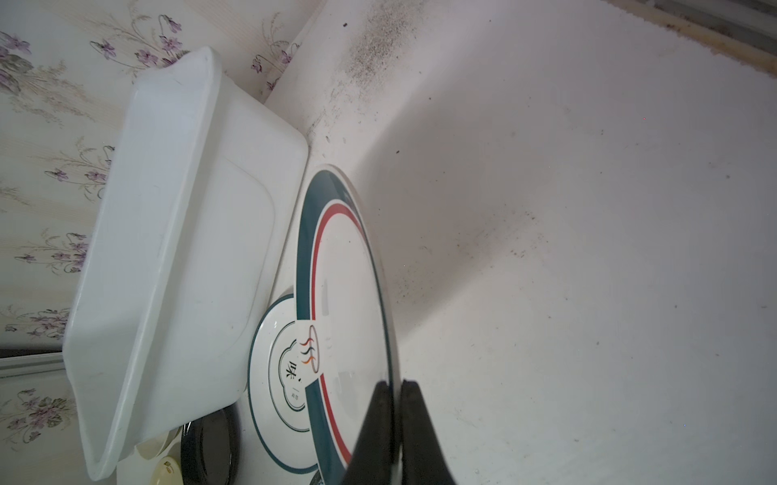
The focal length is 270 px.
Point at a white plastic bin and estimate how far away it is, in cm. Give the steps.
Pixel: (209, 165)
Edges: (130, 451), (231, 80)
Size in the image = sqrt((231 - 130)^2 + (451 - 80)^2) = 385 px
True size: about 36.4 cm
Distance = focal length * true size / size in the image = 270 * 36.4 / 385 = 25.5 cm
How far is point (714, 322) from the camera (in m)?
0.16
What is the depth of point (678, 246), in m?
0.17
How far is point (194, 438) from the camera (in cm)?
42.7
